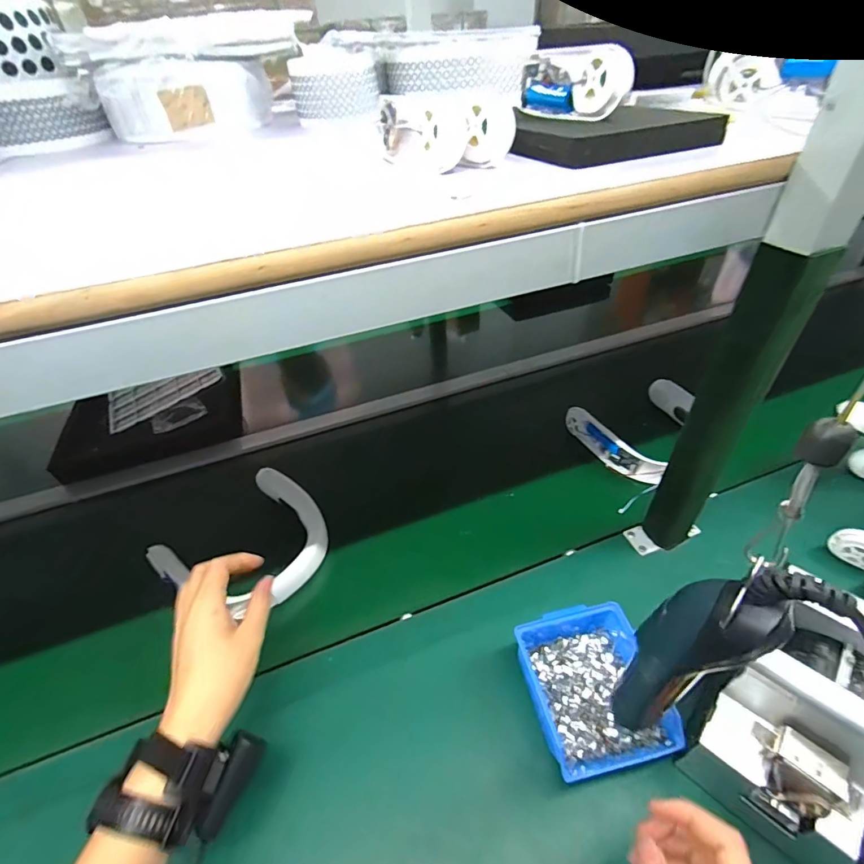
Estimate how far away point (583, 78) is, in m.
0.407
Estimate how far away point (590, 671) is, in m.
0.420
